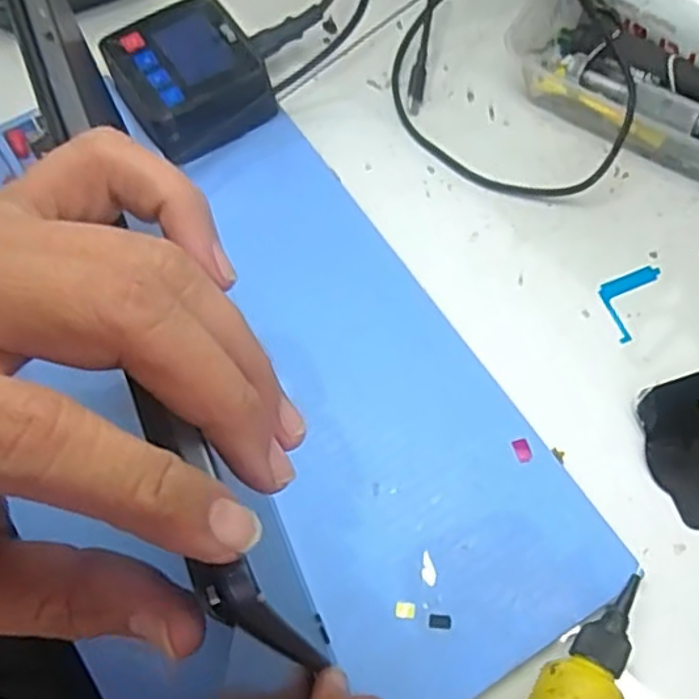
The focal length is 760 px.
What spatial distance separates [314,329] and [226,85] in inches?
5.38

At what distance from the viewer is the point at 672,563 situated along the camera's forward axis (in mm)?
318

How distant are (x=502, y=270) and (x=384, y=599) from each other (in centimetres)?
18.2

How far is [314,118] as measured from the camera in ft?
1.512

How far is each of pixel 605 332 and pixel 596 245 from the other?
5.0 centimetres

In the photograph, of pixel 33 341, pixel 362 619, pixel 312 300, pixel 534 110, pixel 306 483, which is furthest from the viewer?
pixel 534 110

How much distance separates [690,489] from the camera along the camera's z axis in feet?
1.092

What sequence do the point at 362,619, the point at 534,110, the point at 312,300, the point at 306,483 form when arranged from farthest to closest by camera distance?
1. the point at 534,110
2. the point at 312,300
3. the point at 306,483
4. the point at 362,619

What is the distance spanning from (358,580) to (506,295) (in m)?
0.165

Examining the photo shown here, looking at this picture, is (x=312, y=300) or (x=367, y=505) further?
(x=312, y=300)

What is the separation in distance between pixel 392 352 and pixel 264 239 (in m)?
0.096

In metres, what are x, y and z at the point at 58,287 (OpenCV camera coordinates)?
(-0.056, -0.011, 0.159)

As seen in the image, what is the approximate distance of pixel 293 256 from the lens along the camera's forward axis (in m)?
0.406

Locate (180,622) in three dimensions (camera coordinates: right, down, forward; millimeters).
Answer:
(-38, 61, 167)

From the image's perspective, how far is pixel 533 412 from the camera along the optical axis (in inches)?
14.11

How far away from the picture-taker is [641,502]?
0.332 meters

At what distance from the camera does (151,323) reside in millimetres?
161

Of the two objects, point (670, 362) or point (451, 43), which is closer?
point (670, 362)

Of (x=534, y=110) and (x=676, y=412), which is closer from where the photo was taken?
(x=676, y=412)

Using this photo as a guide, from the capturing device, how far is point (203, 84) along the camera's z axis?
425 millimetres

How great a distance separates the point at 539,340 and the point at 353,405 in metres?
0.100

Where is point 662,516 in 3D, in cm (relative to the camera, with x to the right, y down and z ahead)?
(14.5, 7.6, 32.8)

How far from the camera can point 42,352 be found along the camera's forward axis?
16.2cm
